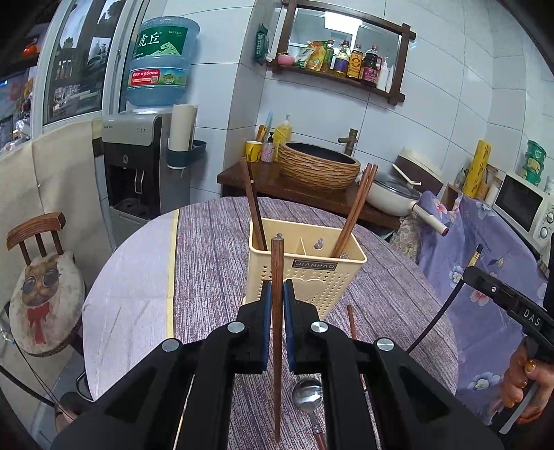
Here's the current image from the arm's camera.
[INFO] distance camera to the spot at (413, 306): 39.4 cm.
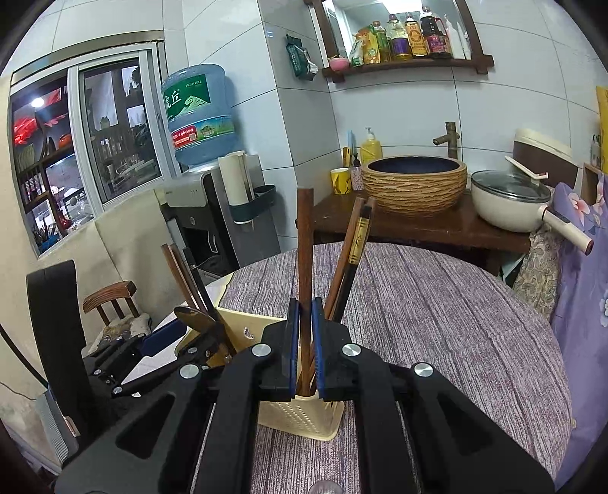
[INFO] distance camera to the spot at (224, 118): 72.6 cm.
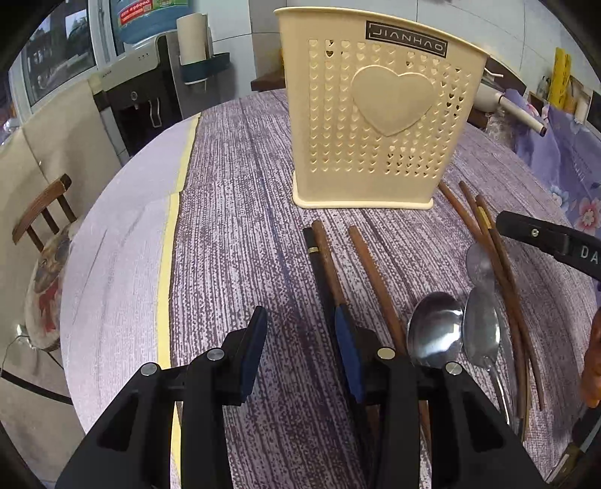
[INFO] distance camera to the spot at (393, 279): 14.8 cm.
